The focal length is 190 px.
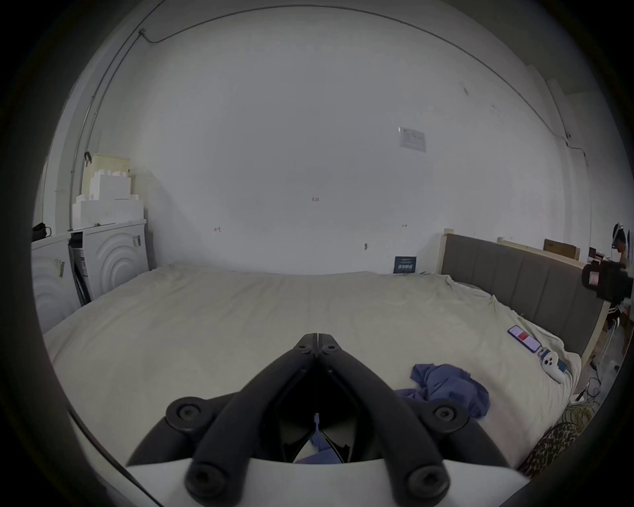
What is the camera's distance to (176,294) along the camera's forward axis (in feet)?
2.214

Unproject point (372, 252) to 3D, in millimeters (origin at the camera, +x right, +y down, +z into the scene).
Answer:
(360, -13, 1191)

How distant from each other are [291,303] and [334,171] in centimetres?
81.5

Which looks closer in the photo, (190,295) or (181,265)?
(190,295)

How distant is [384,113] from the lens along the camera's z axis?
0.998m

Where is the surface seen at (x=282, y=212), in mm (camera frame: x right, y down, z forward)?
(-214, -253, 1115)

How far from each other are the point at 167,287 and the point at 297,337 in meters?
0.715

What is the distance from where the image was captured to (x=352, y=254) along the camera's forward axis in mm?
1188

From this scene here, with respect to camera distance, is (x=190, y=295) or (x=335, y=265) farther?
(x=335, y=265)

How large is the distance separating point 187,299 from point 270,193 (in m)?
0.758

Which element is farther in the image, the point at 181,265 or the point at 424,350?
the point at 181,265

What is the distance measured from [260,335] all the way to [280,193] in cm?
84.8

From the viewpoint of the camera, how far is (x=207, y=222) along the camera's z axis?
1.100 m

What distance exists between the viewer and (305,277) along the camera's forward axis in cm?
105.8

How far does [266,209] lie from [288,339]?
2.728 feet

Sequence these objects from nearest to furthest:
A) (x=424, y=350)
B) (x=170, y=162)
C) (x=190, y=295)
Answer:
1. (x=424, y=350)
2. (x=190, y=295)
3. (x=170, y=162)

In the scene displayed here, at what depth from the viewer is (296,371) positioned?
0.072 metres

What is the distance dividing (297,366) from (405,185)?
1.297 m

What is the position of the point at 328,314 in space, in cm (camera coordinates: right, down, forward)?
(3.9, 21.9, 65.6)

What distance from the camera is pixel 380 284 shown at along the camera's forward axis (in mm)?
972

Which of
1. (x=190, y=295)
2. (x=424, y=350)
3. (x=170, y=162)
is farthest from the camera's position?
(x=170, y=162)

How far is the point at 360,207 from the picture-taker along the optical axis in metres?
1.130

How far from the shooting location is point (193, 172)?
1.021 m
